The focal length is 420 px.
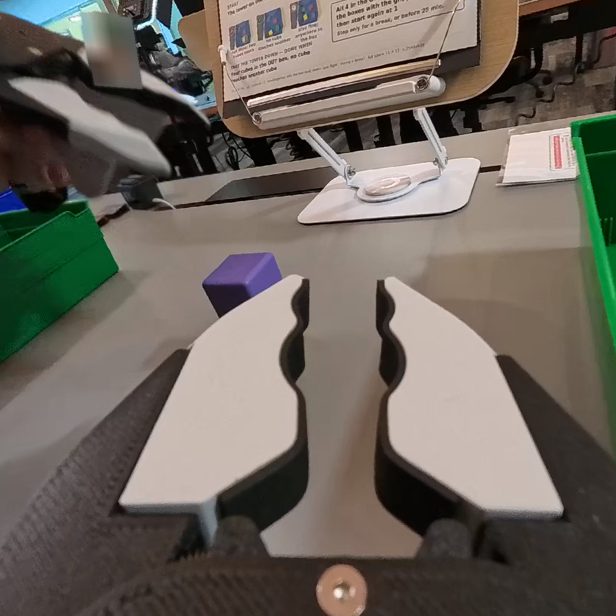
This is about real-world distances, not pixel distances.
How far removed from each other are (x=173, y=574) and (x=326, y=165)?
749 millimetres

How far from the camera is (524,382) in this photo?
85mm

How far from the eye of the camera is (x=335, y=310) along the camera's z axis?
1.229 feet

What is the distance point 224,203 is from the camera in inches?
29.15

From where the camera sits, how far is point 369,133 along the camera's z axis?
11.585 feet

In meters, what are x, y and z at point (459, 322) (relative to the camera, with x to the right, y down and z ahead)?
(0.039, 0.004, 0.103)

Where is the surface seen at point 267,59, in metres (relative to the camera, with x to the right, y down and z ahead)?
(-0.041, -0.269, 0.451)

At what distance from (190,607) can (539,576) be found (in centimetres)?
4.5

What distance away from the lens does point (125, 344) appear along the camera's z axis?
442mm

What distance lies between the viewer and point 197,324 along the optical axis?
42.9 cm

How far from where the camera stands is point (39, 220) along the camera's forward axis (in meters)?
0.629

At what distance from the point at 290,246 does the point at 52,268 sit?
0.288m

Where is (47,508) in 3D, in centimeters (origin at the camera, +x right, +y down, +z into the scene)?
(-3.9, 3.0, 6.7)

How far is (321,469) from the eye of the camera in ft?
0.815

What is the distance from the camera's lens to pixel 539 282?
31.7 centimetres
